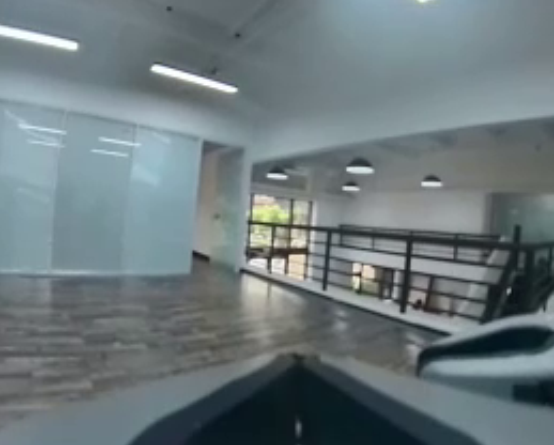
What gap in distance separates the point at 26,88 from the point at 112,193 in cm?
191.4

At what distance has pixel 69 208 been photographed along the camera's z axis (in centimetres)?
406.3

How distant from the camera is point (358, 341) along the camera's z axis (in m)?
2.80

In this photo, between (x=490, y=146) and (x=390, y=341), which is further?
(x=490, y=146)

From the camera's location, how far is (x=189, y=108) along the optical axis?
16.614 ft

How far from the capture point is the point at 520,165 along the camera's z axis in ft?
14.87

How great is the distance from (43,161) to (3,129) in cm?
70.8

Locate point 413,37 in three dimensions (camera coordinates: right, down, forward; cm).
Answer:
(156.9, -212.4, 322.0)

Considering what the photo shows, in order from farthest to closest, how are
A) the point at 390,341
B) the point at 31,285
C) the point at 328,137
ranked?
the point at 328,137
the point at 31,285
the point at 390,341

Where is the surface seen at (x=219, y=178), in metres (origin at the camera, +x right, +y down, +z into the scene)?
(-1.069, -0.808, 5.897)

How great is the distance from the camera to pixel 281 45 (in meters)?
4.21

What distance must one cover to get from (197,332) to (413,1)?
3.99 meters

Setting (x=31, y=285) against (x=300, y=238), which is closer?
(x=31, y=285)

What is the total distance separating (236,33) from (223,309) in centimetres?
362.9

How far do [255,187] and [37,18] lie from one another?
4181 mm

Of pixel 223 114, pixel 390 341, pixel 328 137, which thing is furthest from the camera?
pixel 223 114

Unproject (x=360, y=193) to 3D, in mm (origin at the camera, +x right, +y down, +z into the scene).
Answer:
(1514, -522, 5744)

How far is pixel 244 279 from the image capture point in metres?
5.17

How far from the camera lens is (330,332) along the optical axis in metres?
2.98

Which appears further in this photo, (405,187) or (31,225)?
(405,187)

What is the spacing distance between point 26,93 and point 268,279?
4.54 metres

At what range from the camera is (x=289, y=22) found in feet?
12.11

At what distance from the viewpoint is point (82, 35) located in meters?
3.87
